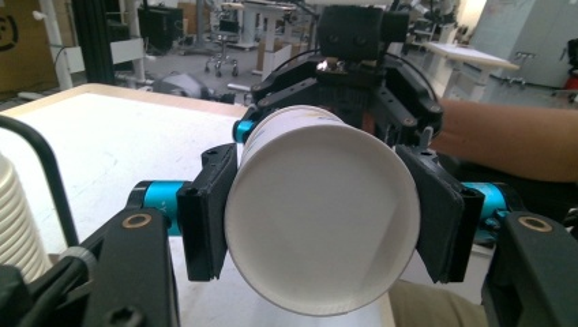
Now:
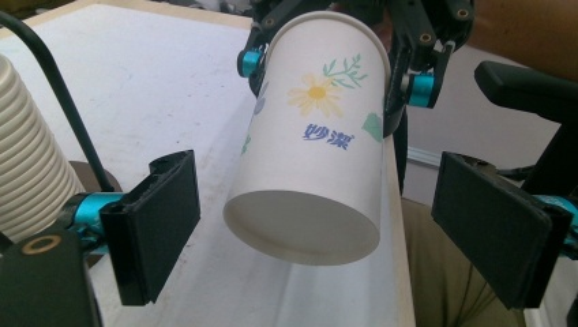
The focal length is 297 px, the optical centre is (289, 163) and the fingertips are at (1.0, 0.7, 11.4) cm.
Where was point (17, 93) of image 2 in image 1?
[13, 193]
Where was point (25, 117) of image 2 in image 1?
[17, 216]
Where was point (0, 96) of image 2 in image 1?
[1, 196]
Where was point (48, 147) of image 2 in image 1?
[32, 244]
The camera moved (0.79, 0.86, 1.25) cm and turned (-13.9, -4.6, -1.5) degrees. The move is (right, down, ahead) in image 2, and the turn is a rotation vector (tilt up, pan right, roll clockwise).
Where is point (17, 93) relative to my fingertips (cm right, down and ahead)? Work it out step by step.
In image 1: (13, 193)
Lens distortion: small
Corrected for the turn = (13, 193) rotated by (13.9, 4.6, 1.5) degrees = (53, 114)
Shift in x = 53 - 17 = 36 px
Pixels from centre = 53 - 289 = -236 px
Depth = (focal length * move right - pixels from centre * move ahead) / shift = (297 * 0.79 - (-236) * 1.25) / 36 = (234.63 - (-295)) / 36 = 529.63 / 36 = 14.7 cm
Right of the camera = (x - centre x) * depth / focal length = (17 - 289) * 14.7 / 297 = -13.5 cm
Down from the camera = (y - centre y) * depth / focal length = (93 - 163) * 14.7 / 297 = -3.5 cm
Offset = (right, down, depth) - fingertips = (-13.5, -3.5, 14.7) - (1.0, 0.7, 11.4) = (-14.5, -4.2, 3.3) cm
Would closing now pinch that exact spot? no
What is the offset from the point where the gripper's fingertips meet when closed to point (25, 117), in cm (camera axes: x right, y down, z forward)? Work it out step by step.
In image 1: (17, 216)
Lens distortion: small
Corrected for the turn = (17, 216) rotated by (13.9, 4.6, 1.5) degrees = (60, 136)
Shift in x = 60 - 25 = 35 px
Pixels from centre = 60 - 289 = -229 px
Depth = (focal length * move right - pixels from centre * move ahead) / shift = (297 * 0.79 - (-229) * 1.25) / 35 = (234.63 - (-286.25)) / 35 = 520.88 / 35 = 14.9 cm
Right of the camera: about -13.4 cm
Down from the camera: about -2.3 cm
Offset = (right, down, depth) - fingertips = (-13.4, -2.3, 14.9) - (1.0, 0.7, 11.4) = (-14.4, -3.0, 3.5) cm
Would closing now pinch that exact spot? no
